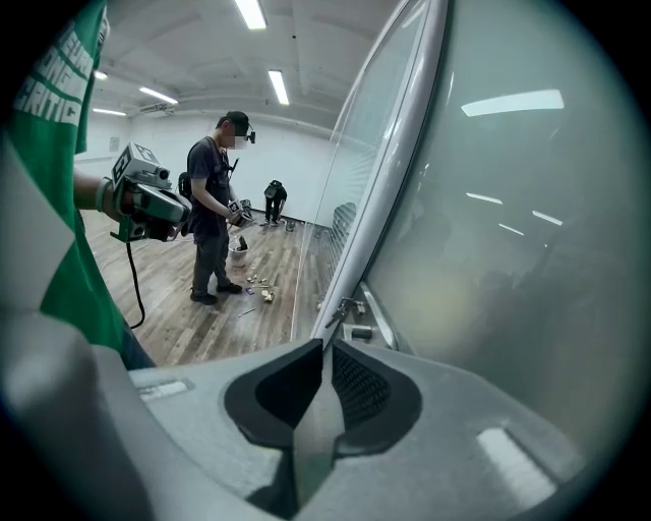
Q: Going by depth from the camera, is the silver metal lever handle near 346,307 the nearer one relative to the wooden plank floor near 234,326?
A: yep
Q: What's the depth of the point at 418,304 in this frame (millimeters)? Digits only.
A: 164
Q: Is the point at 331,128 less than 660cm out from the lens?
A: yep
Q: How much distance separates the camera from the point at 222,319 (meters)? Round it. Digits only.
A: 1.16
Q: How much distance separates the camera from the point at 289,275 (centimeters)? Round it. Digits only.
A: 209
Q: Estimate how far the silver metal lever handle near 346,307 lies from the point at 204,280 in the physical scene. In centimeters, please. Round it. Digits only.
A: 143
